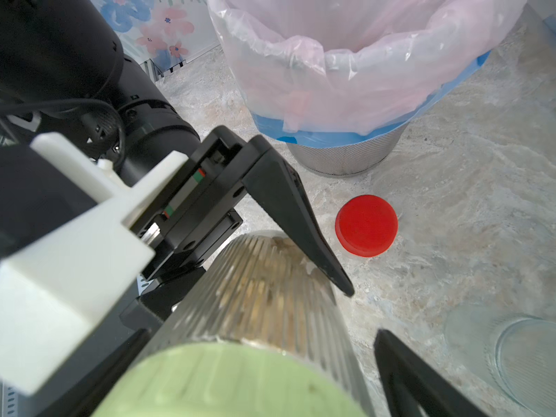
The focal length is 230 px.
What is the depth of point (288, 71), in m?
0.181
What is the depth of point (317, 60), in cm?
16.4
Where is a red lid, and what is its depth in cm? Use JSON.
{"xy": [366, 222], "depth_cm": 28.1}
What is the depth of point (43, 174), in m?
0.061
